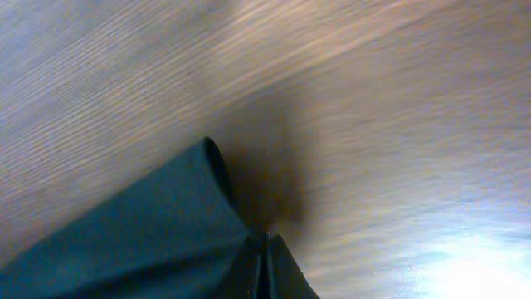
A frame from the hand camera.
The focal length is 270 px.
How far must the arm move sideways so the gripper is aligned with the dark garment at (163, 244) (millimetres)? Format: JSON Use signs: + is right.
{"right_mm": -52}
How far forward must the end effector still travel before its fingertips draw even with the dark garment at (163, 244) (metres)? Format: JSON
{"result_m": 0.03}
